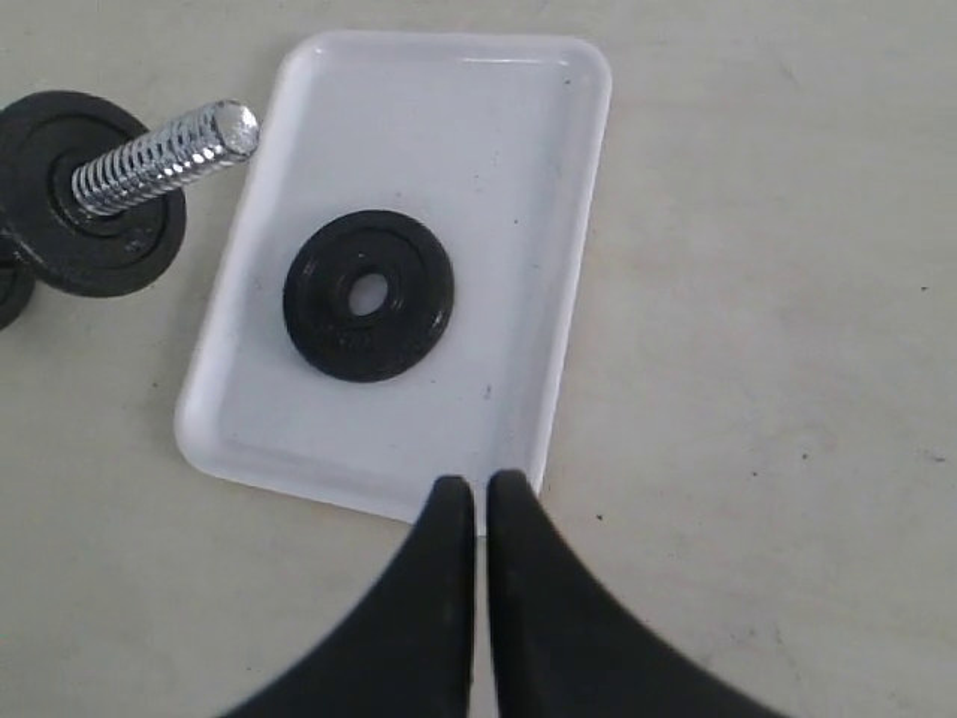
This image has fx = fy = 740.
### Sideways adjustment for the white tray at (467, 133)? Measure in m. Use a full sentence.
I need to move sideways to line up with the white tray, and the move is 0.001 metres left.

### Estimate how much forward motion is left before the fingertips come level with the white tray. Measure in m. Use a full sentence.
The remaining forward travel before the fingers are even with the white tray is 0.318 metres.

